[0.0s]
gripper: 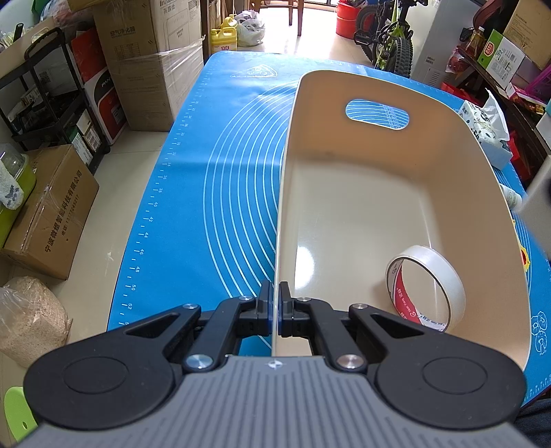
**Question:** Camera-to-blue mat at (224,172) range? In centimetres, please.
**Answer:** It's roughly 30.1 cm from the lens.

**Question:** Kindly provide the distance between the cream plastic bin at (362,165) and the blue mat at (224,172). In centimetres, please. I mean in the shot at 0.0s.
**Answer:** About 17.5 cm.

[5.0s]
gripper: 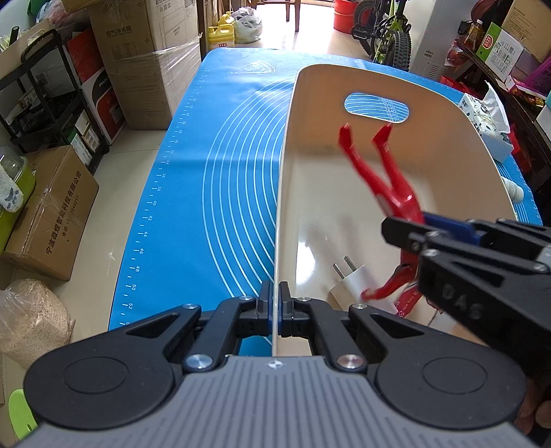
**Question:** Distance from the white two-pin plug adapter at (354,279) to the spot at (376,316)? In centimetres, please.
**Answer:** They're about 11.9 cm apart.

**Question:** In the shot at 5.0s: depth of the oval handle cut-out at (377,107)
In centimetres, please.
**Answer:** The depth is 38.3 cm.

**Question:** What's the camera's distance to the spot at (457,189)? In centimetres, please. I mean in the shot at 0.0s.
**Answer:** Roughly 23.9 cm.

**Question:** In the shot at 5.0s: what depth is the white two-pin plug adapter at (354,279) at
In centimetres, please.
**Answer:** The white two-pin plug adapter at (354,279) sits about 19.3 cm away.

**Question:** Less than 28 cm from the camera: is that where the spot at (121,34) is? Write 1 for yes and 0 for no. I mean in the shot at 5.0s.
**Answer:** 0

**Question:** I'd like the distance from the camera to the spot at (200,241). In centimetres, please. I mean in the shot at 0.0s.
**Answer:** 25.6 cm from the camera.

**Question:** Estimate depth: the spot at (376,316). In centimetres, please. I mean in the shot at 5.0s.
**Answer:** 7.7 cm.

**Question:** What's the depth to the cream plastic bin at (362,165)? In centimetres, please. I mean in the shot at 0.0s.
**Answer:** Looks like 31.5 cm.

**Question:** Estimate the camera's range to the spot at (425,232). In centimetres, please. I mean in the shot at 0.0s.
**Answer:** About 27.7 cm from the camera.

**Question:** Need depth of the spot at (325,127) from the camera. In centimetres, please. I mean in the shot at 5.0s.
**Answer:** It's roughly 28.5 cm from the lens.

